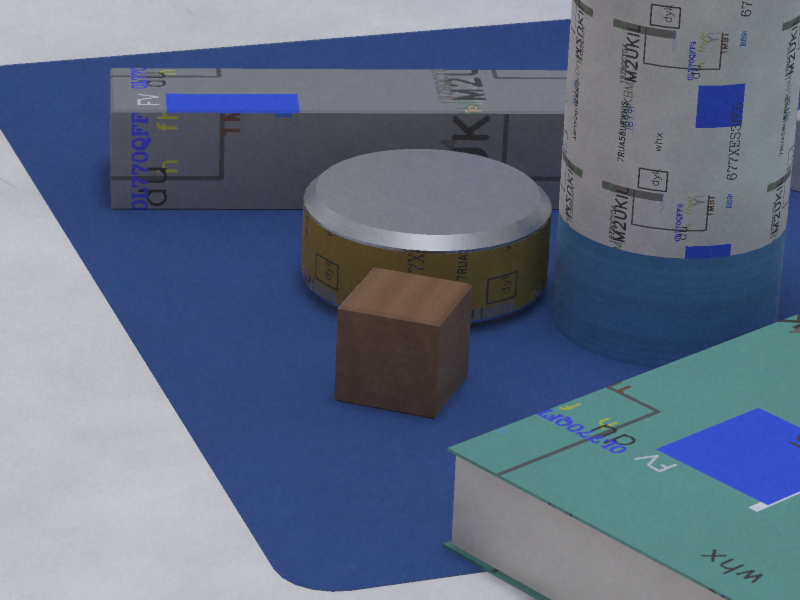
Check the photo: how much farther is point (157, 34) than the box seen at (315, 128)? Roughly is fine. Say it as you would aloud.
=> One hundred eighty-one millimetres
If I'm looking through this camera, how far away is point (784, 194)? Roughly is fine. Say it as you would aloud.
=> One thousand thirty-three millimetres
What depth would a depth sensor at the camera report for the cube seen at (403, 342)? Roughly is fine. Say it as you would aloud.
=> Nine hundred eighty-seven millimetres
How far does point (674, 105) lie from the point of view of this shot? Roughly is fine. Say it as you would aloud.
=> Nine hundred ninety-seven millimetres
